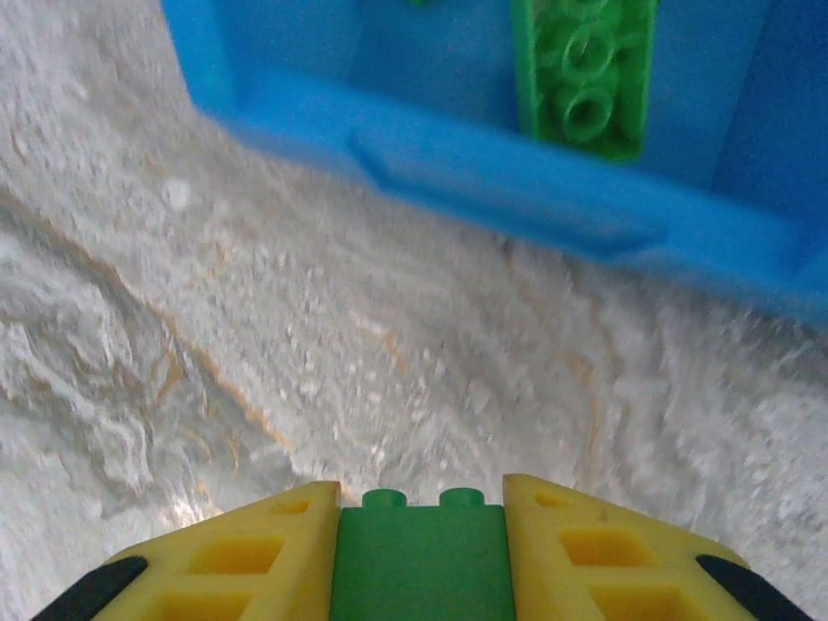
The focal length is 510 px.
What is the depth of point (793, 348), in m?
0.16
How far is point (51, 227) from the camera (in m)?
0.18
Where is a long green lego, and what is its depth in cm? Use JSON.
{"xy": [582, 71], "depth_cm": 13.2}
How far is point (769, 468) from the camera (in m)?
0.16
